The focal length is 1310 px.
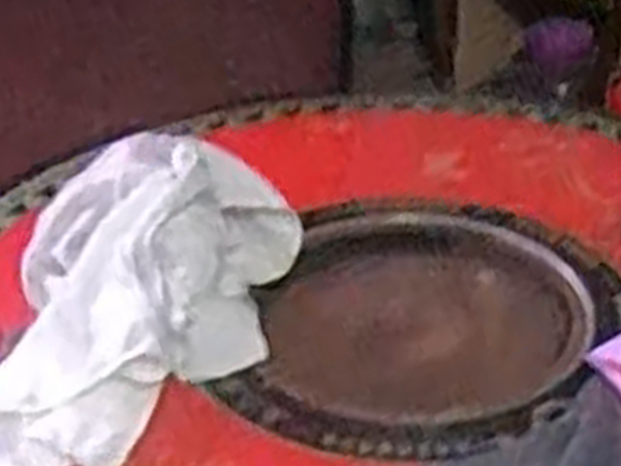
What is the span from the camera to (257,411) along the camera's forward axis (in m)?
0.984

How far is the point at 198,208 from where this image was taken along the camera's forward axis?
40.29 inches

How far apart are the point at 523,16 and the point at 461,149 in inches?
28.44

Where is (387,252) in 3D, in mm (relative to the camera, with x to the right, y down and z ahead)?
(67, 17, 1146)

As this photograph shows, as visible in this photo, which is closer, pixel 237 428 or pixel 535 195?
pixel 237 428

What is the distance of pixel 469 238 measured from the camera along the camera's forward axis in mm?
1135

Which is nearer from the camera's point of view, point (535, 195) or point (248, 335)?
point (248, 335)

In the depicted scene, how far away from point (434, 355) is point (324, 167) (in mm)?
281

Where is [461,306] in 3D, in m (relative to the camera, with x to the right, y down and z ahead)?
(0.128, 0.062, 1.107)

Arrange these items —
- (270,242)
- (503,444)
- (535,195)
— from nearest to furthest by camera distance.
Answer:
(503,444) < (270,242) < (535,195)

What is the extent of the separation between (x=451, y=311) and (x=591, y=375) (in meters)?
0.178

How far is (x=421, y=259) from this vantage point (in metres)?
1.139

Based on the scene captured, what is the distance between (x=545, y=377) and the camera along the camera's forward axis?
1047 mm

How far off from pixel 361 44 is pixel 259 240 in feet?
4.424

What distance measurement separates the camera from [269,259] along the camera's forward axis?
106.9 centimetres

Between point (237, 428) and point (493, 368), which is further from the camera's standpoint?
point (493, 368)

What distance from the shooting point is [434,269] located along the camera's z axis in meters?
1.131

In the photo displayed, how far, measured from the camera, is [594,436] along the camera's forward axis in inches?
36.10

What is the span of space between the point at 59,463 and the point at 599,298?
17.94 inches

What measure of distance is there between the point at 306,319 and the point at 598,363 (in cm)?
27.4

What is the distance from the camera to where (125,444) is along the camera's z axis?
36.62 inches

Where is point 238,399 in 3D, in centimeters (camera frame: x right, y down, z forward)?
(-5.3, 12.5, 100.2)

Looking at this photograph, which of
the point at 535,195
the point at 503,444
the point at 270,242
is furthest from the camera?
the point at 535,195
